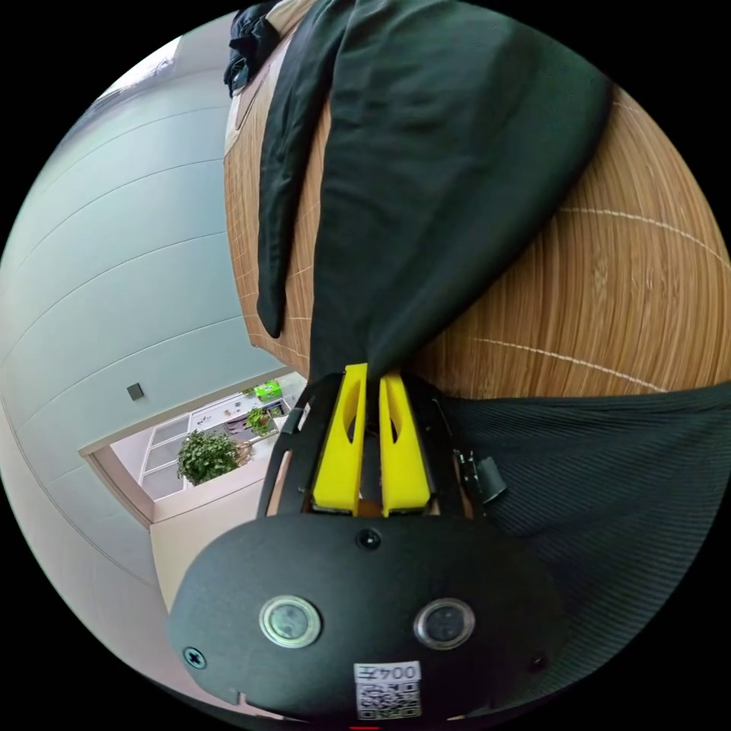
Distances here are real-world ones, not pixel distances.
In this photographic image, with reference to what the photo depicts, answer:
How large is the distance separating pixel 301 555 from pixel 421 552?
31 millimetres

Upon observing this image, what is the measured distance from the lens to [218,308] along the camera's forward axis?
1.268 m

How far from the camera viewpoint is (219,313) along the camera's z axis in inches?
50.58

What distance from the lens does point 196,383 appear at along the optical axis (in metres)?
1.267

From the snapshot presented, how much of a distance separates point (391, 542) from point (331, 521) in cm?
1.7

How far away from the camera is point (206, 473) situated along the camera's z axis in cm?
188.6

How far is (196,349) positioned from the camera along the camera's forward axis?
4.034 feet

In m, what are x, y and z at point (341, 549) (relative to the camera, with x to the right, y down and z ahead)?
(-0.007, 0.045, 0.043)

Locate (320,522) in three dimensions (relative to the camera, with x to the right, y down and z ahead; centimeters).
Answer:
(-1.3, 4.0, 4.9)

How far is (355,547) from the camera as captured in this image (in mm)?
43

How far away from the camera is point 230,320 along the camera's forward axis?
134.8cm

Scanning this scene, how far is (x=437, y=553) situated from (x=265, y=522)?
0.155 ft

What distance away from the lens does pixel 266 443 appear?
2927 mm

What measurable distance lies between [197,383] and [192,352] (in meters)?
0.227

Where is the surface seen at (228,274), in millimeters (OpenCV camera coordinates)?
(-1019, -702, 1247)

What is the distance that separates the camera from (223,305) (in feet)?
4.225
